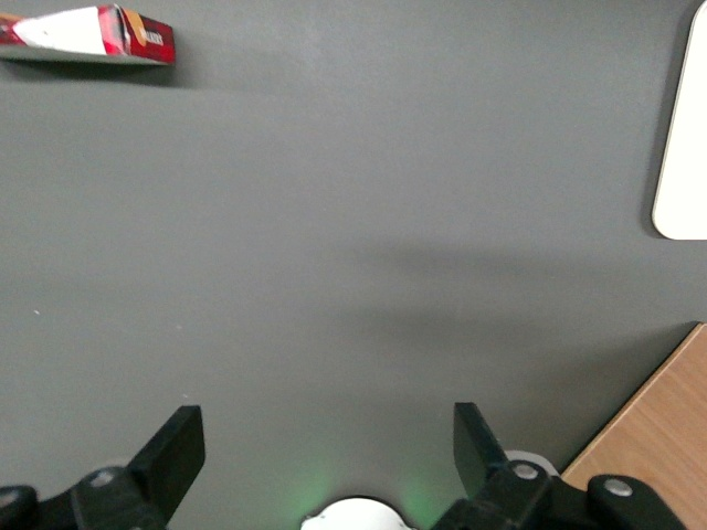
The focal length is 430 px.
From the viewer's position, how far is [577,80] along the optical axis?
1.549ft

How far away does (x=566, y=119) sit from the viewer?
19.13 inches

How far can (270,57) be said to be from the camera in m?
0.477

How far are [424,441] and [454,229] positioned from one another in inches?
12.70

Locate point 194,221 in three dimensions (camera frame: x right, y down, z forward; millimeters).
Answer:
(-204, -63, 541)

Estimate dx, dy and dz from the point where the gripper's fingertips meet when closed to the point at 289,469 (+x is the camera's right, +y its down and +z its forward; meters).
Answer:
(-0.091, 0.257, 0.499)

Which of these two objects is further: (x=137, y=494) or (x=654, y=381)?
(x=654, y=381)

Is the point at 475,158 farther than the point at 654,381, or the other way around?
the point at 654,381

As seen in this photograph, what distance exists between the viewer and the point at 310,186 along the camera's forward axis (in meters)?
0.521

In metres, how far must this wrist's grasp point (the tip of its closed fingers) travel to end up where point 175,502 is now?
0.059

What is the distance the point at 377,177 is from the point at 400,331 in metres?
0.208

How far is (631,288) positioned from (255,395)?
52.9 cm

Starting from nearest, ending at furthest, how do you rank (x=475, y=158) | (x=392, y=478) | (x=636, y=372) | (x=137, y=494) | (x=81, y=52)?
(x=137, y=494)
(x=81, y=52)
(x=475, y=158)
(x=636, y=372)
(x=392, y=478)

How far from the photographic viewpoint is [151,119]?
503mm

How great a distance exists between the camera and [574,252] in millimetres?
534

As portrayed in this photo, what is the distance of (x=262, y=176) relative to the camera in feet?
1.704

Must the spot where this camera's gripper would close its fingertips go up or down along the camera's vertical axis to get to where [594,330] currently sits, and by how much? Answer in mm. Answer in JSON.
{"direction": "down", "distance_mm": 27}

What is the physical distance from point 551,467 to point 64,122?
802 millimetres

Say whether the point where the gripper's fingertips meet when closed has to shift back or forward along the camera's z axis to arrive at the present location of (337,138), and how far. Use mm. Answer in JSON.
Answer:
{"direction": "forward", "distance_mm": 339}

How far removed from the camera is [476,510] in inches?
3.28

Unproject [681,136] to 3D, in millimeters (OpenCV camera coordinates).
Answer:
(369, -153, 484)

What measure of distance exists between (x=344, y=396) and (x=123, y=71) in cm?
49.7

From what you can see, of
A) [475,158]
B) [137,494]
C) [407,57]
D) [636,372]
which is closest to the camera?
[137,494]

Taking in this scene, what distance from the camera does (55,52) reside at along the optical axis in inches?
16.24

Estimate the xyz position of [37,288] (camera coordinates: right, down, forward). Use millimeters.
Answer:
(-435, 24, 579)

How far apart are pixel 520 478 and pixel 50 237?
25.13 inches

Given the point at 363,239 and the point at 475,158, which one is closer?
the point at 475,158
